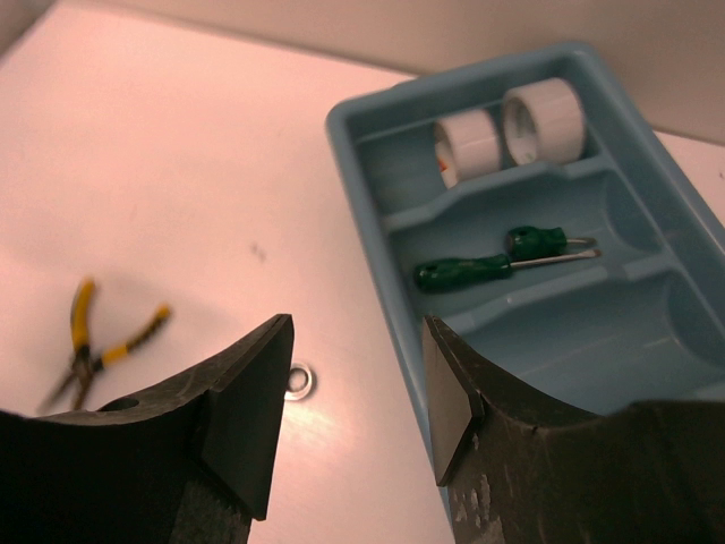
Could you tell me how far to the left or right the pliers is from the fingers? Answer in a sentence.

In the left-right direction, the pliers are displaced from the claw by 30 cm left.

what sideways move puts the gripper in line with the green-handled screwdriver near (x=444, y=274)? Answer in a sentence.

With respect to the gripper tips, the lateral displacement of the green-handled screwdriver near (x=444, y=274) is 8 cm right.

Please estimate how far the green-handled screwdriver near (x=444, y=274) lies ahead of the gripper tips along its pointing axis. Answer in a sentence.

Ignoring sideways offset, the green-handled screwdriver near (x=444, y=274) is ahead of the fingertips along the tool axis by 20 cm.

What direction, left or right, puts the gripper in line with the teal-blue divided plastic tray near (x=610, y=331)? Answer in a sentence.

The teal-blue divided plastic tray lies to the gripper's right.

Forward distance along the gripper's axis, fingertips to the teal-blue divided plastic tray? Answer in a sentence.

Looking down the gripper's axis, the fingertips are behind the teal-blue divided plastic tray by 15 cm.

